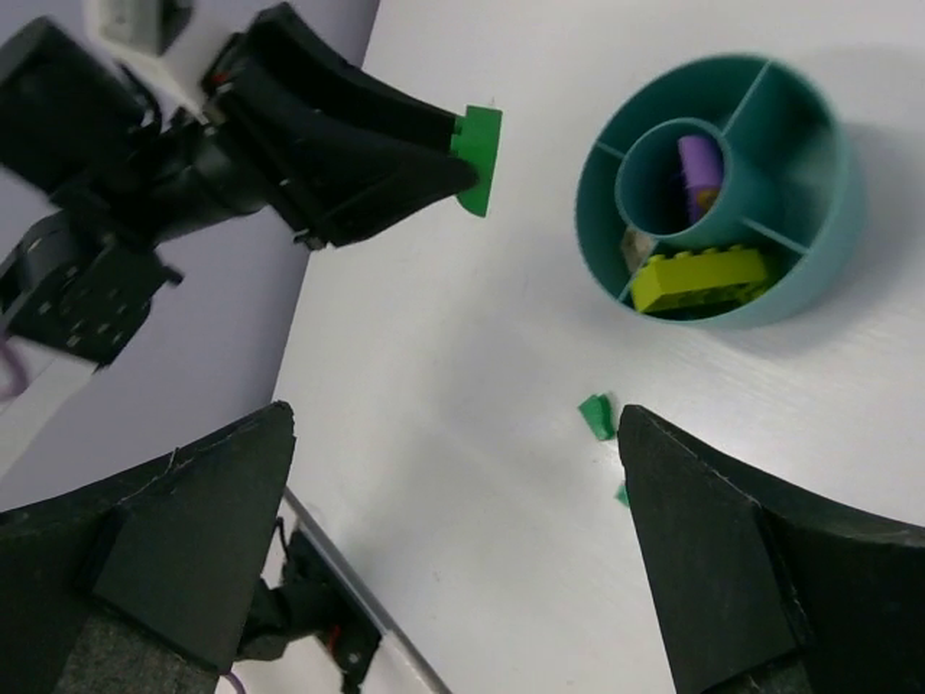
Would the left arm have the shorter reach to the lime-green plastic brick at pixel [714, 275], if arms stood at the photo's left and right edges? no
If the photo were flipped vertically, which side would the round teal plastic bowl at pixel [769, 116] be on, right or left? right
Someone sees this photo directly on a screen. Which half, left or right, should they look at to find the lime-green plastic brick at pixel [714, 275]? right
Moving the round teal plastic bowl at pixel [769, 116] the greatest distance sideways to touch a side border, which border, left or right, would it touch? left
